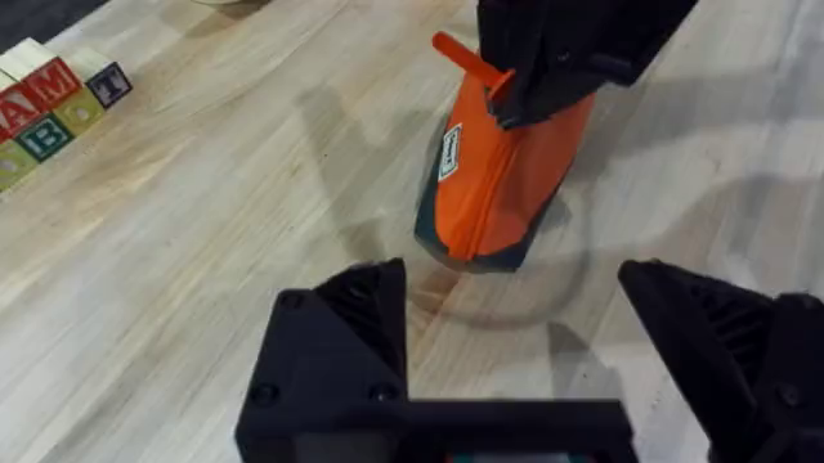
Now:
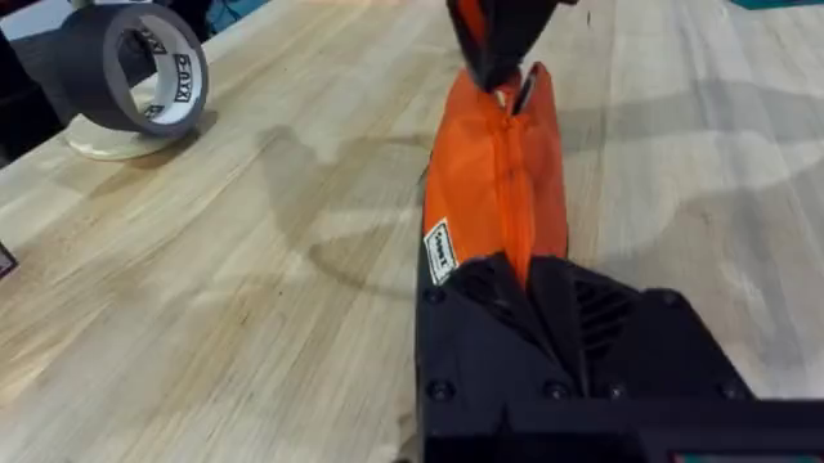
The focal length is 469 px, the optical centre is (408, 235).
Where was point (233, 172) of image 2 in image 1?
[305, 35]
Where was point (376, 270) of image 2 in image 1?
[406, 151]
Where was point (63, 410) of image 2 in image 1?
[165, 209]
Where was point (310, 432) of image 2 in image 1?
[328, 263]
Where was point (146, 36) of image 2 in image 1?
out of view
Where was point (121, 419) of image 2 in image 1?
[202, 224]
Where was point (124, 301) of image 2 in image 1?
[208, 136]
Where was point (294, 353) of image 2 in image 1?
[327, 204]
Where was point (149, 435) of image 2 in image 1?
[220, 239]
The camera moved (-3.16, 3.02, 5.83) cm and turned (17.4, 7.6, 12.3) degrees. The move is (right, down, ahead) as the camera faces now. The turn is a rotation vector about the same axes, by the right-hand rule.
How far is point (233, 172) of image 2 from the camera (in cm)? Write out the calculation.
Same point in image 1: (305, 35)
Lens distortion: small
Corrected for the turn = (305, 35) rotated by (-17.4, -7.6, -12.3) degrees = (223, 214)
Parallax in y = 214 - 172 = 42 px
Pixels from centre = 214 - 235 = -21 px
Depth = (focal length × move down - pixels from centre × move ahead) / parallax = (469 × 3.02 - (-21) × 5.83) / 42 = (1416.38 - (-122.43)) / 42 = 1538.81 / 42 = 36.6 cm
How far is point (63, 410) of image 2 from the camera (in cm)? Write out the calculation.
Same point in image 1: (165, 209)
Lens distortion: small
Corrected for the turn = (165, 209) rotated by (-17.4, -7.6, -12.3) degrees = (81, 425)
Parallax in x = 81 - 63 = 18 px
Pixels from centre = 81 - 408 = -327 px
Depth = (focal length × move right - pixels from centre × move ahead) / parallax = (469 × (-3.16) - (-327) × 5.83) / 18 = (-1482.04 - (-1906.41)) / 18 = 424.37 / 18 = 23.6 cm
